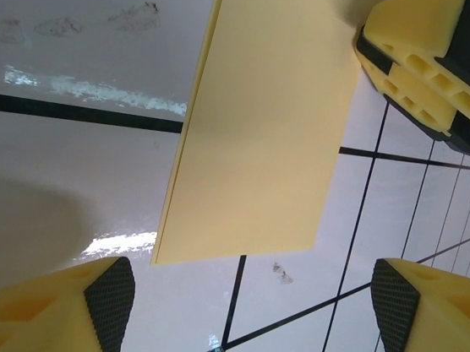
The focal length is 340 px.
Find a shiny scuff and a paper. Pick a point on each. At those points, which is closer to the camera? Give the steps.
Shiny scuff: pixel (62, 85), depth ≈ 8.7 cm
Paper: pixel (278, 71), depth ≈ 13.8 cm
Compare the depths: 8.7 < 13.8
Closer to the camera: shiny scuff
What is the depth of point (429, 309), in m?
0.066
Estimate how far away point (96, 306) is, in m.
0.075
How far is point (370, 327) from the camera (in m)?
0.279
